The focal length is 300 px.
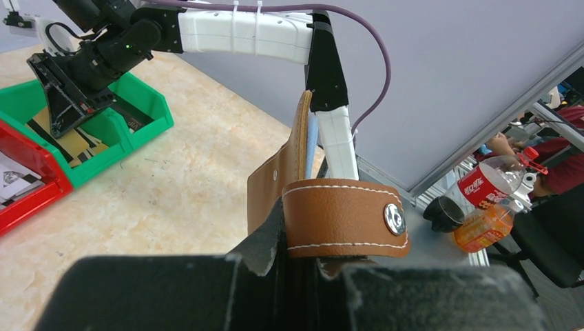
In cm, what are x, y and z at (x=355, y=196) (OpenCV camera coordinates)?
(1.6, 0.9, 8.2)

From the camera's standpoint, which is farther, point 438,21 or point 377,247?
point 438,21

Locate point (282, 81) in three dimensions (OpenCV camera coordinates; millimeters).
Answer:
(-45, -251, 891)

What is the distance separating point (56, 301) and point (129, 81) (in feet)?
2.29

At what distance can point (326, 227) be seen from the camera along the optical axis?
0.260ft

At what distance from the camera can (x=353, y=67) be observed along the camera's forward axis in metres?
0.81

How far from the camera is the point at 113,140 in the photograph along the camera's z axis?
0.54 m

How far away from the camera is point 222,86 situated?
876mm

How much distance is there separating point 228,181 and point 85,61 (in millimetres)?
336

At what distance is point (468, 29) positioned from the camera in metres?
0.68

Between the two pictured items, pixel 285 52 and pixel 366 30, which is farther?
pixel 366 30

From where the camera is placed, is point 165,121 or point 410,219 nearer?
point 165,121

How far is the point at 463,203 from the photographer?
84.6 cm

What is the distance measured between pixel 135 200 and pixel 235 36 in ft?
1.10

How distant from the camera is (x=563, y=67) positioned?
66.6 cm

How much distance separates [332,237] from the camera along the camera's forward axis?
7.8 cm

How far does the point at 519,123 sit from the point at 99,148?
3.823ft
